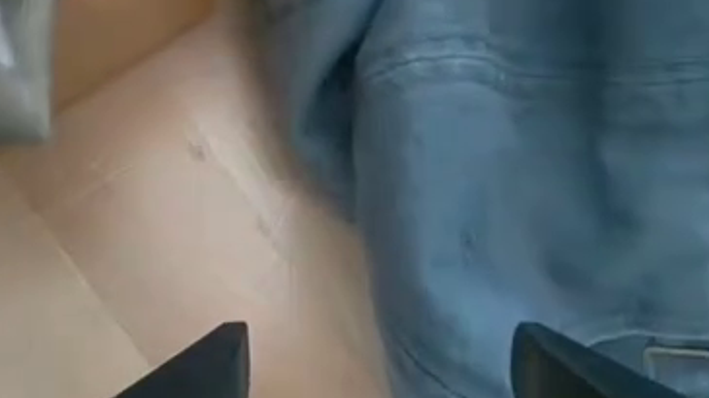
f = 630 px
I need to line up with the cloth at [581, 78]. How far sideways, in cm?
Right: 4.9 cm
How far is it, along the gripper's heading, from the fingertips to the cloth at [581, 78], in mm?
58 mm
